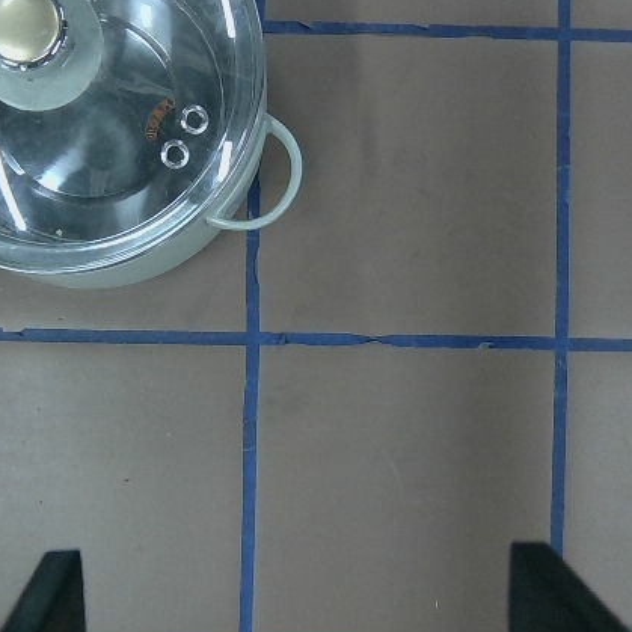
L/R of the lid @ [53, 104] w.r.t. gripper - Left
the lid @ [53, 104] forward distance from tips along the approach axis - 0.220 m
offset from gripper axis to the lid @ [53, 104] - Left: 0.111 m, then up: 0.145 m
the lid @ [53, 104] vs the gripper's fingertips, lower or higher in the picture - Higher
